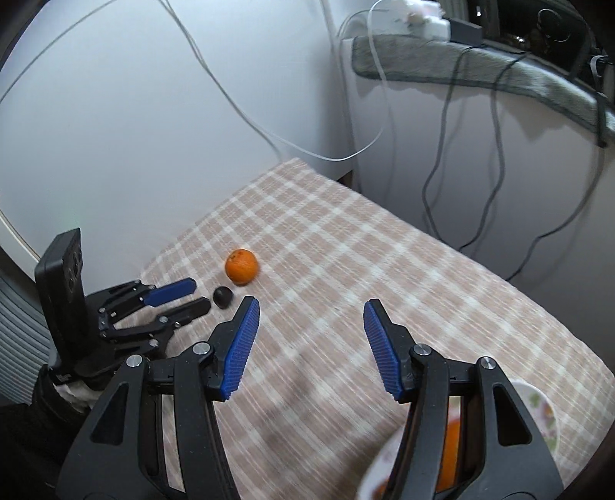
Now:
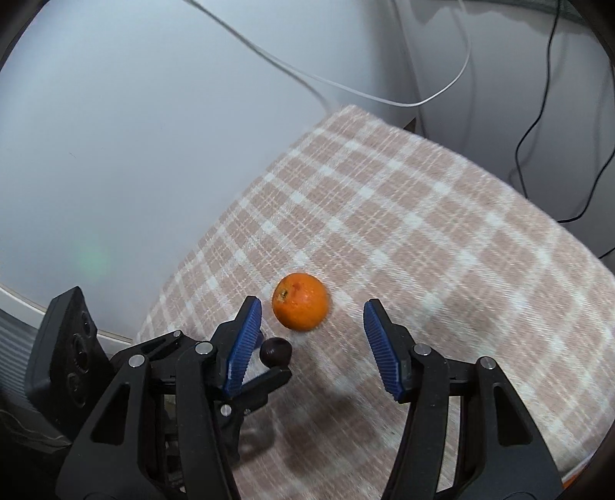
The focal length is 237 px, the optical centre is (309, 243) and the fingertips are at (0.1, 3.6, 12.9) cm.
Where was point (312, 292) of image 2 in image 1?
[248, 257]
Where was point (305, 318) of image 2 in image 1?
[242, 272]
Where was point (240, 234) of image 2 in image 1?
[209, 232]
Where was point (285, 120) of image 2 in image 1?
[250, 163]
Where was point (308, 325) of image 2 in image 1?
[244, 278]
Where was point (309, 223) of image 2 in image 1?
[254, 228]
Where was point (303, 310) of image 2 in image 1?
[242, 266]
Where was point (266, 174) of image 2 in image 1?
[232, 197]
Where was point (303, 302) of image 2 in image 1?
[243, 262]
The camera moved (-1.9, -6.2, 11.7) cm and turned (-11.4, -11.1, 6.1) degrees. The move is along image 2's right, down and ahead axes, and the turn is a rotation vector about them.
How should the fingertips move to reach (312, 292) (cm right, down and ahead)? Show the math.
In image 1: (248, 257)
Lens distortion: small
Without the rotation = (248, 257) rotated by (11.4, 11.1, -6.1) degrees = (294, 214)
Shift in y = 214 − 292 = -78 px
Pixels from centre = 214 − 243 = -29 px
Depth = (focal length × move down − pixels from centre × move ahead) / shift = (237 × (-6.2) − (-29) × 11.7) / (-78) = (-1469.4 − (-339.3)) / (-78) = -1130.1 / (-78) = 14.5 cm
Right of the camera = (x − centre x) × depth / focal length = (312 − 309) × 14.5 / 237 = 0.2 cm
Down from the camera = (y − centre y) × depth / focal length = (292 − 243) × 14.5 / 237 = 3.0 cm
From the fingertips = (right, down, depth) − fingertips = (0.2, 3.0, 14.5) − (0.1, 3.6, 12.9) = (0.1, -0.6, 1.6) cm
Between the fingers? no
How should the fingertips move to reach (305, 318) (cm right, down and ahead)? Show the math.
In image 1: (242, 272)
Lens distortion: small
Without the rotation = (242, 272) rotated by (11.4, 11.1, -6.1) degrees = (291, 229)
Shift in y = 229 − 318 = -89 px
Pixels from centre = 229 − 243 = -14 px
Depth = (focal length × move down − pixels from centre × move ahead) / shift = (237 × (-6.2) − (-14) × 11.7) / (-89) = (-1469.4 − (-163.8)) / (-89) = -1305.6 / (-89) = 14.7 cm
Right of the camera ≈ -0.3 cm
Down from the camera ≈ 4.8 cm
From the fingertips = (right, down, depth) − fingertips = (-0.3, 4.8, 14.7) − (0.1, 3.6, 12.9) = (-0.4, 1.2, 1.8) cm
Between the fingers? maybe
